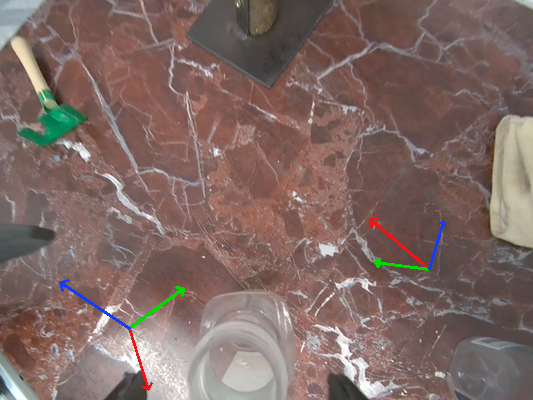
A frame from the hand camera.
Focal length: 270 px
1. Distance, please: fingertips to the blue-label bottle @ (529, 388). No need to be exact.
around 24 centimeters
